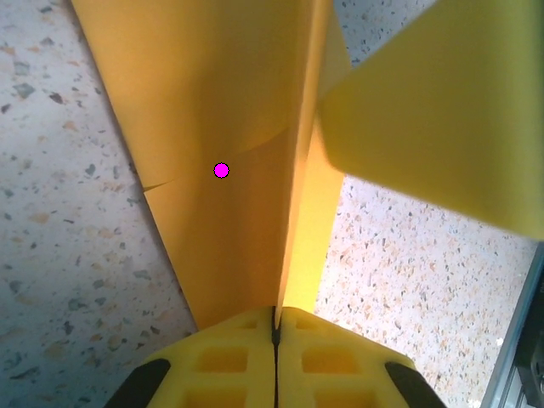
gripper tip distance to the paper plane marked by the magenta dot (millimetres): 47
